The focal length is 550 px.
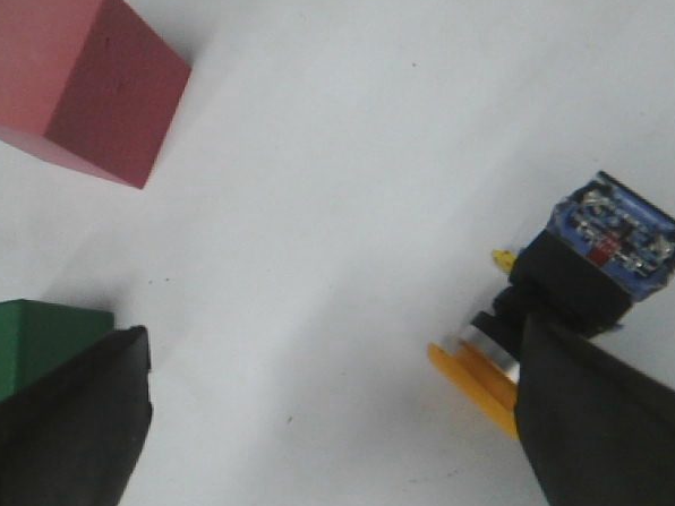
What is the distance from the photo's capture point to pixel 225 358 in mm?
222

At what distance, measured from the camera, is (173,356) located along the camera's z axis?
22.8 centimetres

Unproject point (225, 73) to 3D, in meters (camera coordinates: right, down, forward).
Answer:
(-0.050, -0.082, 0.249)

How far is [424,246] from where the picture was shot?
0.683 feet

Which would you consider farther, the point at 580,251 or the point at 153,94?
the point at 153,94

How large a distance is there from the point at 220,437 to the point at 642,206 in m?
0.17

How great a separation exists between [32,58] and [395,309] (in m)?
0.16

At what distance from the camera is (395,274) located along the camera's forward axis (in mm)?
209

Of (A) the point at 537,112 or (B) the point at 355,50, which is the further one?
(B) the point at 355,50

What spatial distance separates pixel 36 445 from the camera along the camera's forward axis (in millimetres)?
69

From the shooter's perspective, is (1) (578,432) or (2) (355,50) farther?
(2) (355,50)

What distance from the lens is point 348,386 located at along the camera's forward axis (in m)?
0.21

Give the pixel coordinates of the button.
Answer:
(579, 282)

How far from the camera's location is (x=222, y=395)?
21.9cm

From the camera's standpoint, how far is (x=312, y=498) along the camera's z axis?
203 millimetres

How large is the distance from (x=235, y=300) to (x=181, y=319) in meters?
0.03

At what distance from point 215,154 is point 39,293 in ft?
0.34

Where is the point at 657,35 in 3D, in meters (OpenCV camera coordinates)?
(0.114, -0.078, 0.199)
